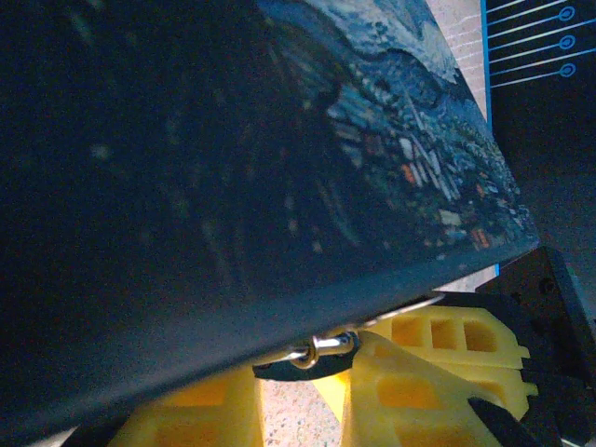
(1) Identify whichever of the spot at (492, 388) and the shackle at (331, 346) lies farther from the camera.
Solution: the spot at (492, 388)
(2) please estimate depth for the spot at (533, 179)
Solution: approximately 547 mm
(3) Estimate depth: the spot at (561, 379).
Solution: approximately 112 mm
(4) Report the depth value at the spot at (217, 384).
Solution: approximately 67 mm
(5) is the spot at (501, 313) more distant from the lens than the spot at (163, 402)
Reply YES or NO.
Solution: YES
